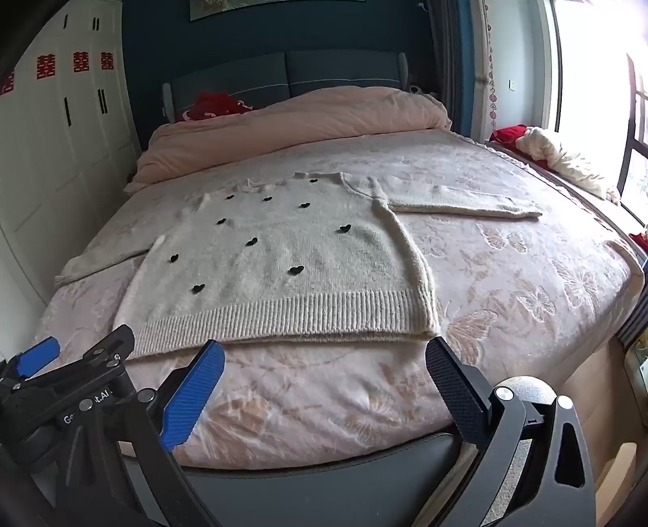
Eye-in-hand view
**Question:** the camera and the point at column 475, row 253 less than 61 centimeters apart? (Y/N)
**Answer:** Y

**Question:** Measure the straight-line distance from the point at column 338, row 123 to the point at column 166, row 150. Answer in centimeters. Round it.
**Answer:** 81 centimeters

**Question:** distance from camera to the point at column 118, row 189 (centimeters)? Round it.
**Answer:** 130 centimeters

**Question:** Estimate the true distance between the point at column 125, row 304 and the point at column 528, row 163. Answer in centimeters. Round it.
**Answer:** 201 centimeters

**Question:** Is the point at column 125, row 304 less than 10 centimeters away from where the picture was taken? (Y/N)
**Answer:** N

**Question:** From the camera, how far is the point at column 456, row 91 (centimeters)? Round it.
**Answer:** 138 centimeters

